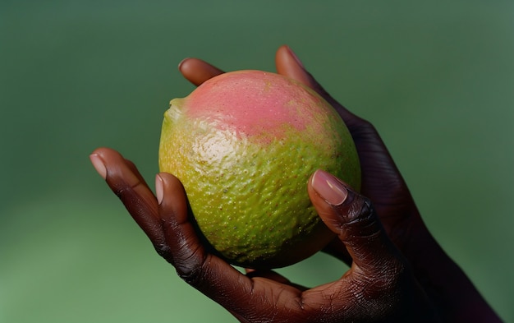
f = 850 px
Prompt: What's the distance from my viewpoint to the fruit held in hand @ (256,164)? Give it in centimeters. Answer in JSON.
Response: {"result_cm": 36.4}

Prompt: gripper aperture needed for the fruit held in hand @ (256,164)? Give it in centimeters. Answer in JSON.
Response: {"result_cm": 8.8}

